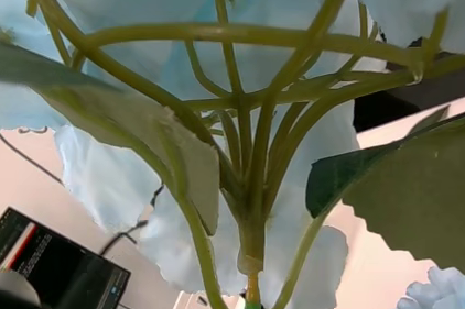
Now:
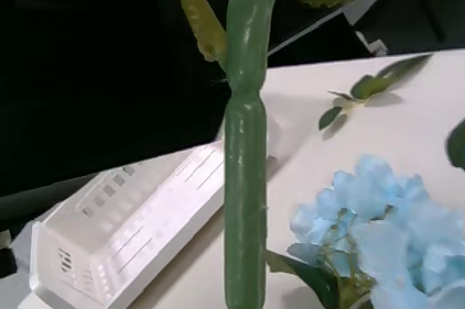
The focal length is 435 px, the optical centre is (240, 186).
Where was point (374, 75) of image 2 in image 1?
[400, 141]
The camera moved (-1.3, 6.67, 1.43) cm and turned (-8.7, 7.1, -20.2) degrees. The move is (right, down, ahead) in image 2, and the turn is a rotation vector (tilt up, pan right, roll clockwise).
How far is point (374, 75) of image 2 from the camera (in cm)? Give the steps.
Same point in image 1: (400, 141)
Lens distortion: small
With the camera's turn undone = (400, 141) rotated by (8.7, -7.1, 20.2) degrees = (361, 125)
Shift in y = 125 - 75 = 50 px
Pixels from centre = 125 - 186 = -61 px
Depth = (focal length × move down - pixels from centre × move ahead) / shift = (435 × 6.67 - (-61) × 1.43) / 50 = (2901.45 - (-87.23)) / 50 = 2988.68 / 50 = 59.8 cm
